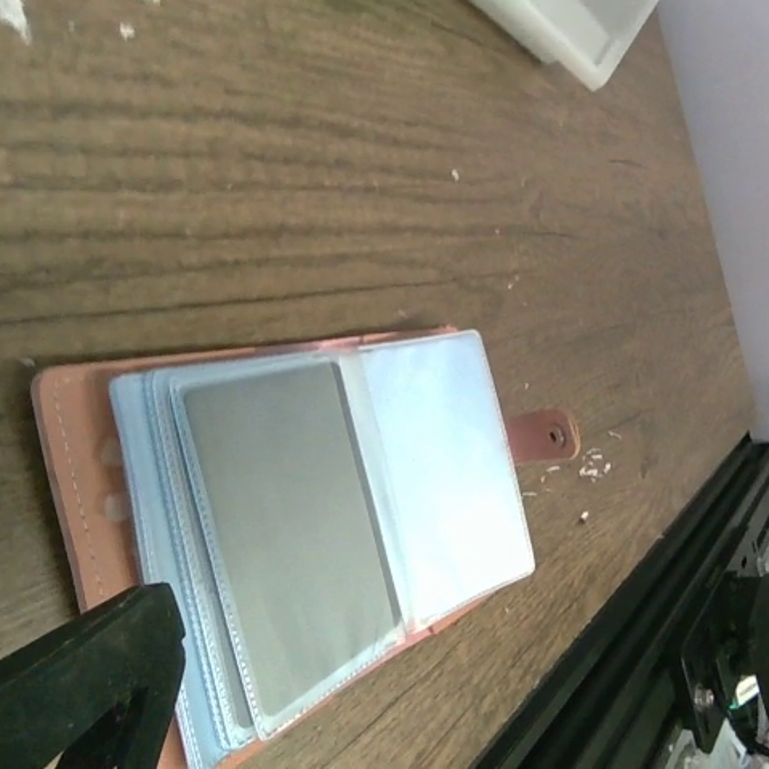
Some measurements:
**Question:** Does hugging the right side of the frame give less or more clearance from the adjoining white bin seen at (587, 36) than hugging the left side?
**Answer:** less

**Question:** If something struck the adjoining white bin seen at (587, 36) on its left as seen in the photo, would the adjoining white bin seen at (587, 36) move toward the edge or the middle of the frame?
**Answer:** the edge

